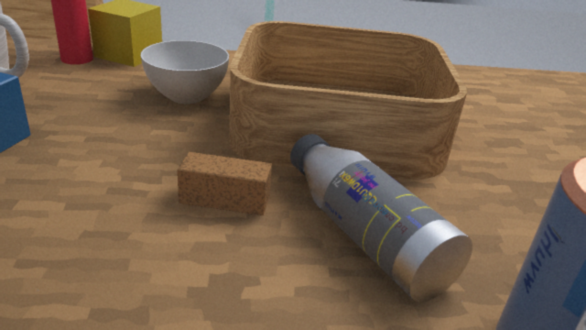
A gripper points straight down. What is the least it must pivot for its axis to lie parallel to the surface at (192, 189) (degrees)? 0 deg
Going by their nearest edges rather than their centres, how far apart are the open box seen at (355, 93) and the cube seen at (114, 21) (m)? 0.14m
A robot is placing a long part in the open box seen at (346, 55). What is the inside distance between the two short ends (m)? 0.18m
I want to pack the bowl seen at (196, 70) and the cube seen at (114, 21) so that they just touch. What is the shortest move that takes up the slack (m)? 0.06m
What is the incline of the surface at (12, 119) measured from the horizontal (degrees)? 90 deg
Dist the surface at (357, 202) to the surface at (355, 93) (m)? 0.10m
